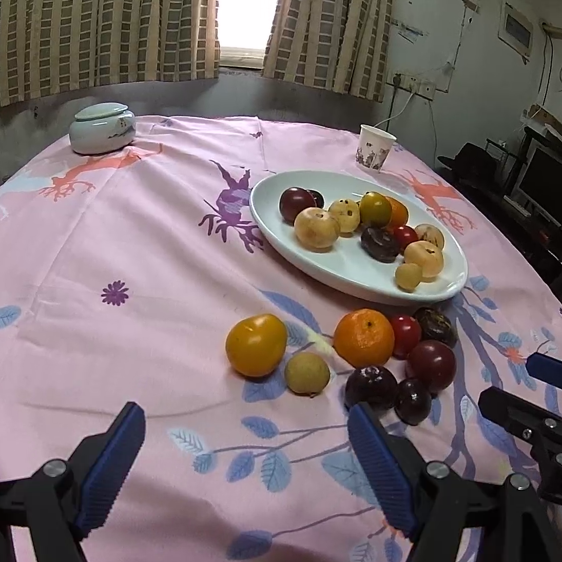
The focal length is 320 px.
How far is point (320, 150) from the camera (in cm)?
56.3
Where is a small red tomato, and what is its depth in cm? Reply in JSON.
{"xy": [406, 327], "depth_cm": 21.9}
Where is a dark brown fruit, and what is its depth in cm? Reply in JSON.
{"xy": [372, 385], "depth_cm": 17.8}
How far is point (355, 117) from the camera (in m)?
1.048
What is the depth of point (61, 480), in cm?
6.5
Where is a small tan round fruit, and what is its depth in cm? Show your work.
Position in the image: (306, 371)
Edge pixels: (284, 371), (330, 376)
Apparent size = √((330 − 284)² + (376 − 371)²) = 46 px
Real size ≈ 3.0 cm
Distance = focal length × real size / apparent size = 320 × 3.0 / 46 = 20.9 cm
